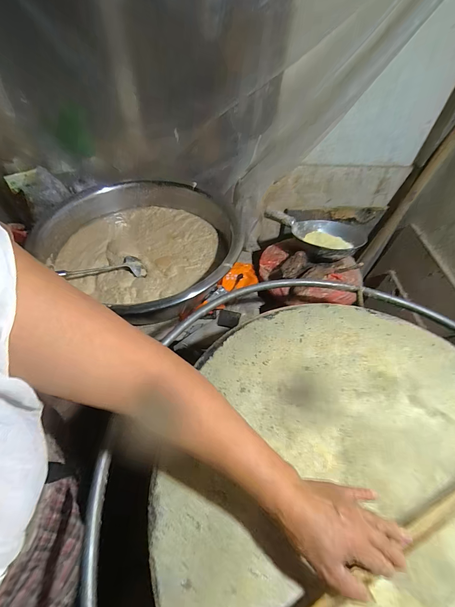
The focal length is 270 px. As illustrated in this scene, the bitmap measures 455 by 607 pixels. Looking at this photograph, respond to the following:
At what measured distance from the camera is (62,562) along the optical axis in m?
0.456

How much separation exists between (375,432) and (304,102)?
0.864 m

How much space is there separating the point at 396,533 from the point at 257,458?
0.681 feet

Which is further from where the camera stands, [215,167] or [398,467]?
[215,167]

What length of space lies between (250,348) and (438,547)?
36.3 centimetres

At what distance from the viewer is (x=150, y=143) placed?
1.026 metres

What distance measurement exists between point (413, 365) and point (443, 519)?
0.783 ft

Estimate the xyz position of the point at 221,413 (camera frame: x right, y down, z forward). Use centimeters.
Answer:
(-0.7, 12.1, 30.1)

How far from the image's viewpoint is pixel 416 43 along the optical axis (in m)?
0.681

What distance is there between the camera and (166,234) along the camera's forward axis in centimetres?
90.6

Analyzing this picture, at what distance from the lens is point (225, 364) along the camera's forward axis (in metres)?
0.498

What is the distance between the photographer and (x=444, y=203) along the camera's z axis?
0.918 m

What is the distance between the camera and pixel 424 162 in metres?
0.925

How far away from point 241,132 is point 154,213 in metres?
0.410

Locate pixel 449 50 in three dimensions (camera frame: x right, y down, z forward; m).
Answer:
(0.597, -0.677, 0.729)

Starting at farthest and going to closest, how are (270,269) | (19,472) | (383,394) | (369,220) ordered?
1. (369,220)
2. (270,269)
3. (383,394)
4. (19,472)

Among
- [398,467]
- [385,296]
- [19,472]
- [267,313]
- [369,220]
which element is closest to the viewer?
[19,472]

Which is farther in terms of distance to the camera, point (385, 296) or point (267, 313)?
point (385, 296)

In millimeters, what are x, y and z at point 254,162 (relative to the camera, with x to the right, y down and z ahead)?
(91, -465, 898)

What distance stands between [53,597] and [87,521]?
0.225 metres

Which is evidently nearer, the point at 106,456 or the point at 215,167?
the point at 106,456

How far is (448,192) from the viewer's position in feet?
2.943

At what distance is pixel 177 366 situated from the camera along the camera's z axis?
29.0 centimetres
